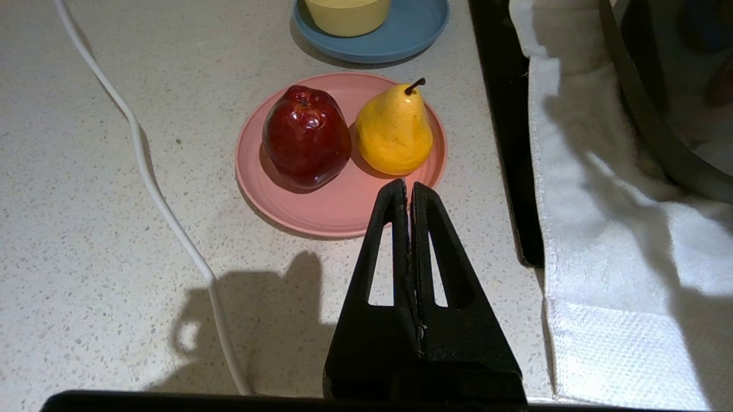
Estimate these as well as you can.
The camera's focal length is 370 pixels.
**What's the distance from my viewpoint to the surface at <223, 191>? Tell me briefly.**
It's roughly 358mm from the lens.

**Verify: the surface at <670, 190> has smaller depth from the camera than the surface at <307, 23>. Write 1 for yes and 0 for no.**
1

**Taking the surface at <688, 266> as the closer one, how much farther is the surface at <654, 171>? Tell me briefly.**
Around 51mm deeper.

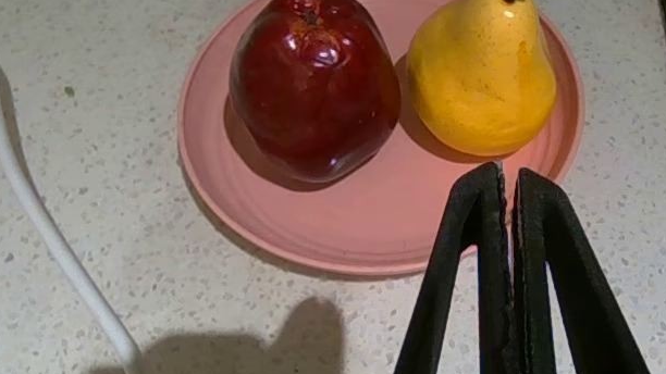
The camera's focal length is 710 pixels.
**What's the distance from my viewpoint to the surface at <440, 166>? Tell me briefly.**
It's roughly 351mm from the lens.

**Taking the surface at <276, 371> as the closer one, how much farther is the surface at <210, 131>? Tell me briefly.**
Around 57mm deeper.

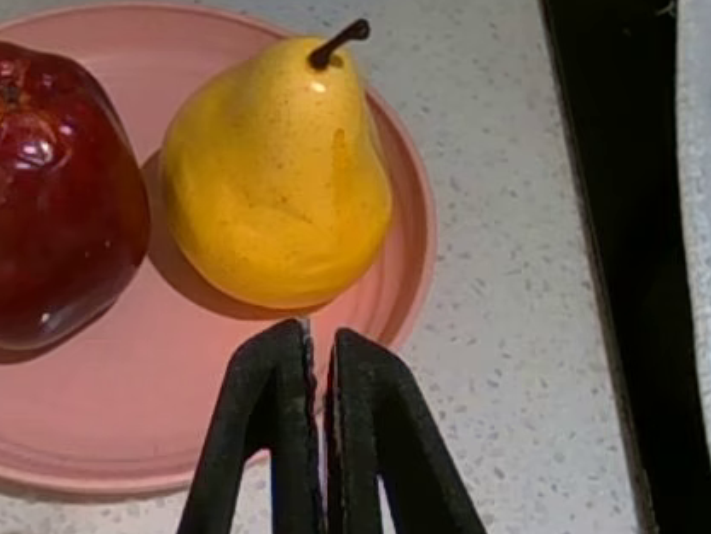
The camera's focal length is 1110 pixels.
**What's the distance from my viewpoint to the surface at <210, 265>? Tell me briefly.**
It's roughly 338mm from the lens.

